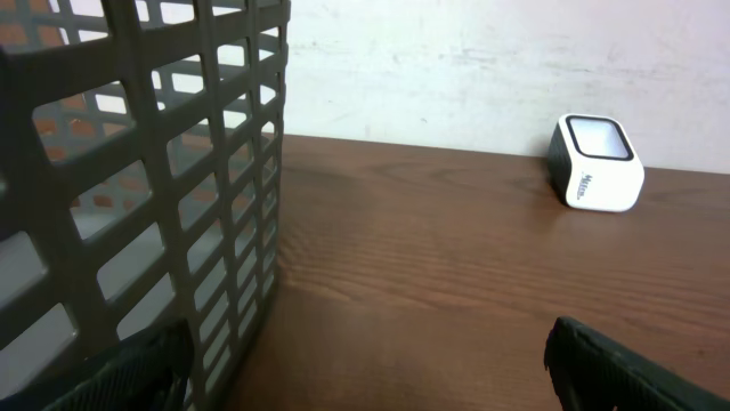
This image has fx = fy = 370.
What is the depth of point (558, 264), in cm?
37.4
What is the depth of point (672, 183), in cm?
54.4
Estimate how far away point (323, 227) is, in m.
0.401
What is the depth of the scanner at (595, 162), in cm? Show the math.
Real span ≈ 11.7 cm
Endpoints: (548, 158), (643, 167)
Apparent span = √((643 - 548)² + (167 - 158)²) = 95 px
Distance from the camera = focal length × real span / apparent span = 370 × 11.7 / 95 = 45.6 cm
